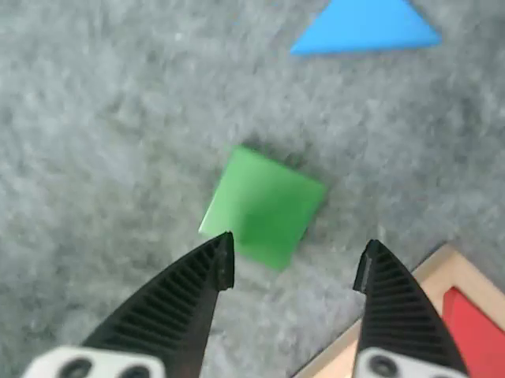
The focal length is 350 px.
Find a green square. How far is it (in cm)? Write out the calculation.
Pixel: (265, 202)
Endpoints: (217, 188), (305, 230)
Apparent size = √((305 − 217)² + (230 − 188)²) = 98 px
Physical size ≈ 3.6 cm
Depth = focal length × physical size ÷ apparent size = 350 × 3.6 ÷ 98 = 12.9 cm
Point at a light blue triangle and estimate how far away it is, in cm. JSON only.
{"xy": [351, 25], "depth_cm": 11.2}
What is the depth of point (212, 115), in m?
0.130
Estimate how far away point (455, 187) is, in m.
0.134
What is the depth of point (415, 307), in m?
0.092
